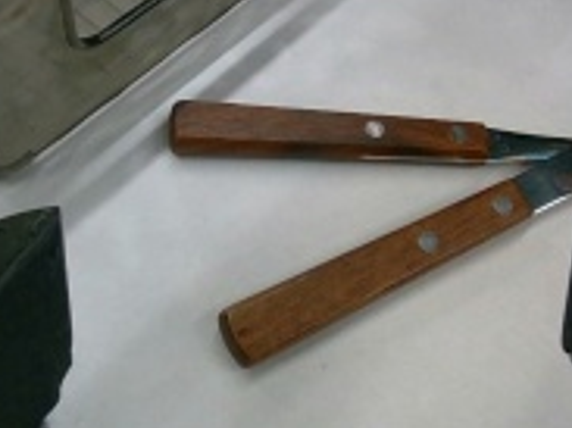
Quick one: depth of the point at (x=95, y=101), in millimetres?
200
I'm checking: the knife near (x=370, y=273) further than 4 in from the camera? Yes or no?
yes
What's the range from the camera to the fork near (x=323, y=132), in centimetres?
20.6
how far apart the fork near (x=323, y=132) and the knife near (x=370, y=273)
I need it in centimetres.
4.6
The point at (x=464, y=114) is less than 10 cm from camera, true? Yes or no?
no
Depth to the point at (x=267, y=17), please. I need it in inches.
9.3
